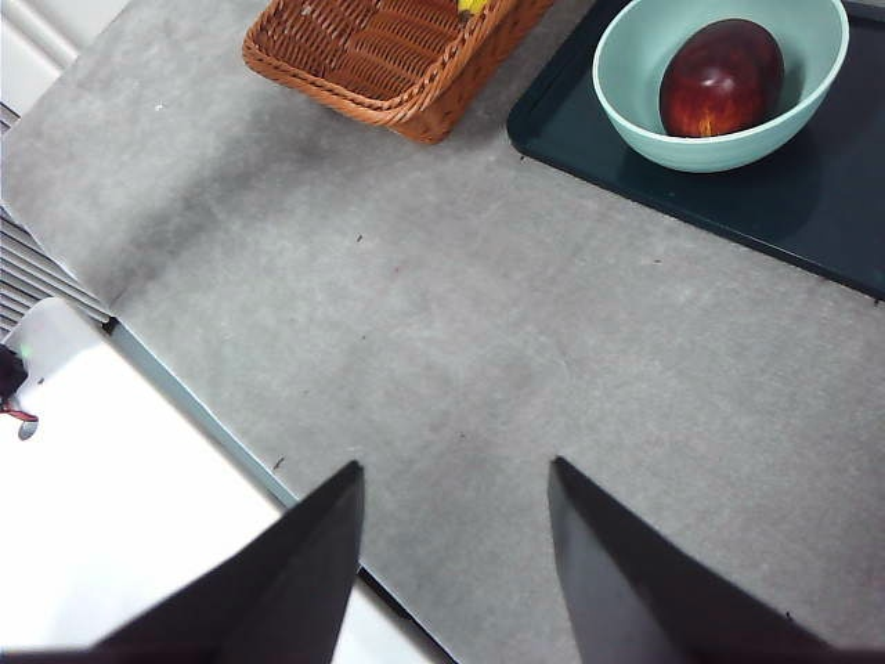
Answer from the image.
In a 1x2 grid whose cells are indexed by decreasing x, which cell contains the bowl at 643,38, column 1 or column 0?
Column 0.

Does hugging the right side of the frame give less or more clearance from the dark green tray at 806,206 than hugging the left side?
Less.

